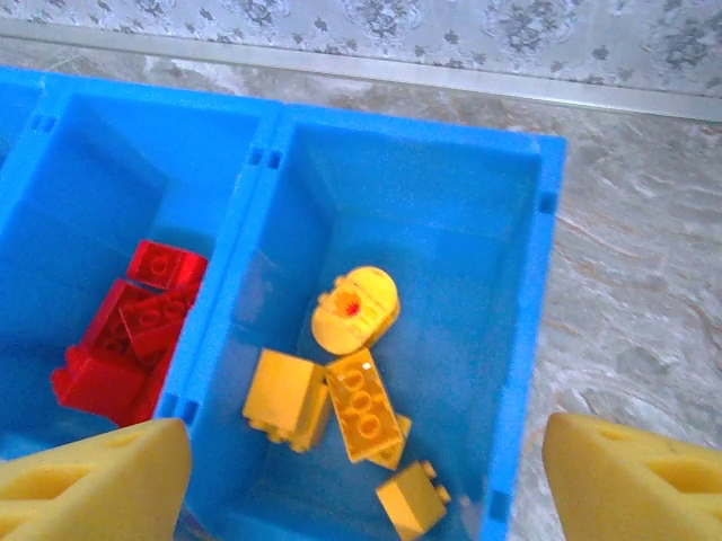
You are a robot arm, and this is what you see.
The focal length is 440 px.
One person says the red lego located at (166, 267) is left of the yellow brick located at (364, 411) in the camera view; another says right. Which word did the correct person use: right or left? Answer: Left.
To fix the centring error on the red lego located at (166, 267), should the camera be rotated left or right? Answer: Left.
